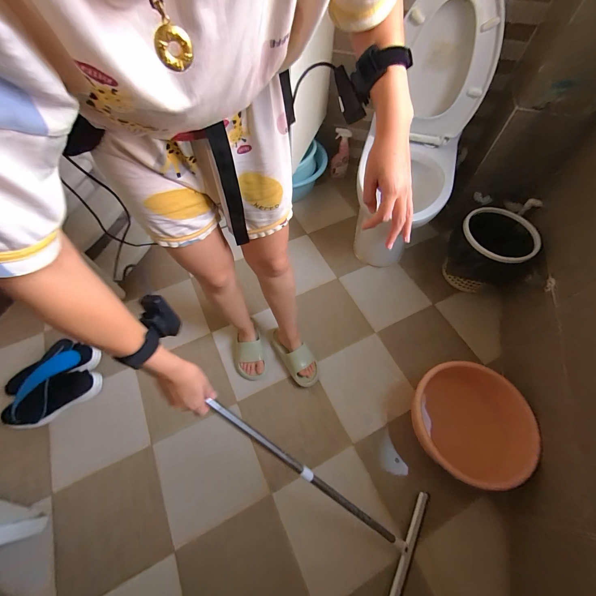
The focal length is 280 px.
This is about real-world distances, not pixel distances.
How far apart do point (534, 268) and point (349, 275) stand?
71.0cm

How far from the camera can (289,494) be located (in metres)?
0.854

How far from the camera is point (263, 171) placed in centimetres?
53.8

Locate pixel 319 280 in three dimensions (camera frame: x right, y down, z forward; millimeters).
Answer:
(97, -77, 1243)

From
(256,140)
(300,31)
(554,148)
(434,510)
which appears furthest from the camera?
(554,148)

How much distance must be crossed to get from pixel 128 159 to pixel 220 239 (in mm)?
252

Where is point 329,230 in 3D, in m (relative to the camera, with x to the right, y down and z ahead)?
(0.163, -0.352, 1.456)

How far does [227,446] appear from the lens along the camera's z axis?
0.924 meters

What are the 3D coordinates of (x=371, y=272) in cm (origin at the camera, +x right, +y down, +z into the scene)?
(36.2, -12.5, 136.4)

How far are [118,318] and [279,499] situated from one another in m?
0.791

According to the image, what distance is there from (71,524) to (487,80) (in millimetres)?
1923

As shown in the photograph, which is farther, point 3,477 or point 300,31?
point 3,477

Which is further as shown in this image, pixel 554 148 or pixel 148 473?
pixel 554 148

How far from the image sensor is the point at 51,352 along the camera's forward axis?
0.959 metres

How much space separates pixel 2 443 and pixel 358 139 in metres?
1.877

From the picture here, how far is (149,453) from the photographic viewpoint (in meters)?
0.933

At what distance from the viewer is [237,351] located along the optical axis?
106.0 centimetres

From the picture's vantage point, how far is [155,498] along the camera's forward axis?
85.9 cm

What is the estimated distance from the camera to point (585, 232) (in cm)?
89.4

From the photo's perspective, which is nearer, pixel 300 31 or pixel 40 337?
pixel 300 31

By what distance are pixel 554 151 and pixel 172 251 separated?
4.413ft

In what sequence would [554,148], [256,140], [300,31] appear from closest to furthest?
1. [300,31]
2. [256,140]
3. [554,148]

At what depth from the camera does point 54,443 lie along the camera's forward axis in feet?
3.026
